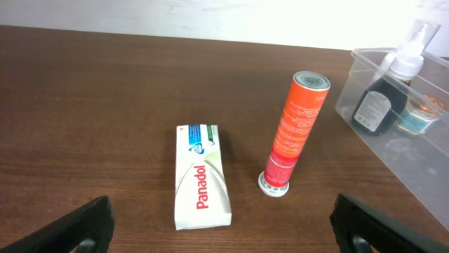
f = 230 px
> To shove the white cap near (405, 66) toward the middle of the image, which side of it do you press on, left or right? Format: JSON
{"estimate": "right"}
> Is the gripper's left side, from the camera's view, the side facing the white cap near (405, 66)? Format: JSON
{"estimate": "no"}
